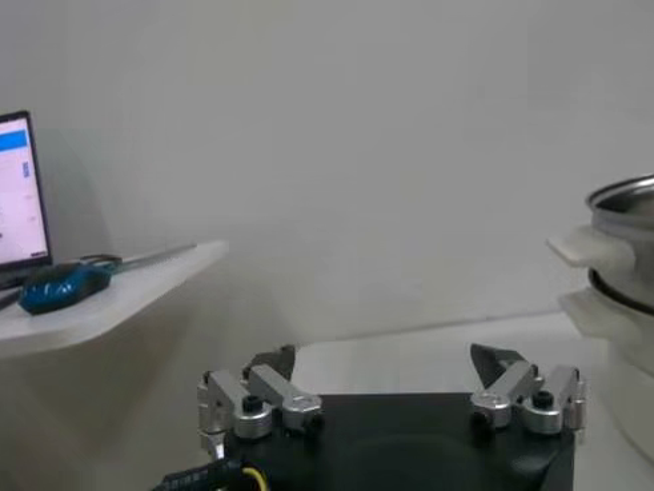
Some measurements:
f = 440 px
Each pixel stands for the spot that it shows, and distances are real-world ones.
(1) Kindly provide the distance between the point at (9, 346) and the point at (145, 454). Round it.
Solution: About 0.63 m, straight-line.
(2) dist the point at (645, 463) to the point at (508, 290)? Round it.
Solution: Approximately 0.36 m.
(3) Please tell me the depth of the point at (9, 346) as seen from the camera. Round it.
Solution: Depth: 0.37 m.
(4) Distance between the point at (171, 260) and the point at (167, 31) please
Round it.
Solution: approx 0.37 m
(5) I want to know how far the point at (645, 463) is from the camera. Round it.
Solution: About 0.34 m from the camera.
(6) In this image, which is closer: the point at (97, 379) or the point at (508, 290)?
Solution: The point at (508, 290) is in front.
